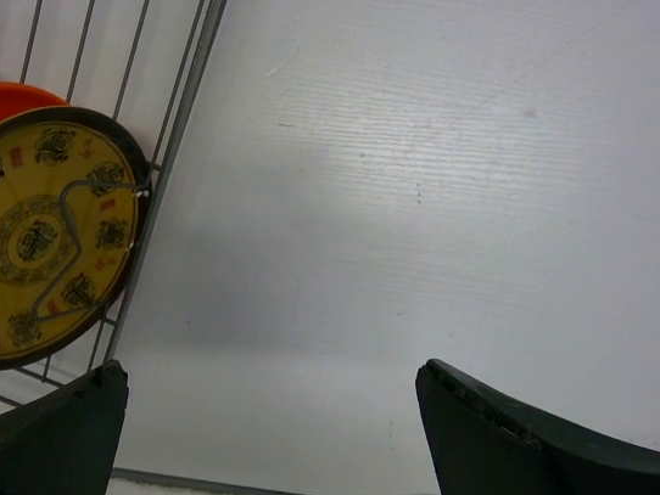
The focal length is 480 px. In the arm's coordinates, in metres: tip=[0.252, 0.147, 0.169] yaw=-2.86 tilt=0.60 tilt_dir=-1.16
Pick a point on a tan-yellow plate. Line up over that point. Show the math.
Tan-yellow plate: pixel (21, 237)
Where the gripper would land: (295, 265)
Offset right in the image ≈ -0.139 m
Offset up in the image ≈ 0.029 m
Image right, in the arm's axes = (cos(yaw), sin(yaw)) = (cos(-2.86), sin(-2.86)) = (-0.961, -0.278)
Image up, in the arm's axes = (-sin(yaw), cos(yaw)) = (0.278, -0.961)
Move = offset right * image right + offset up * image up = -0.139 * (-0.961, -0.278) + 0.029 * (0.278, -0.961) = (0.142, 0.011) m
Target = tip + move = (0.252, 0.147) + (0.142, 0.011) = (0.394, 0.158) m
Length of the move = sqrt(0.142^2 + 0.011^2) = 0.142 m
Lined up before the move (within 0.02 m)? 0.142 >= 0.02, so no
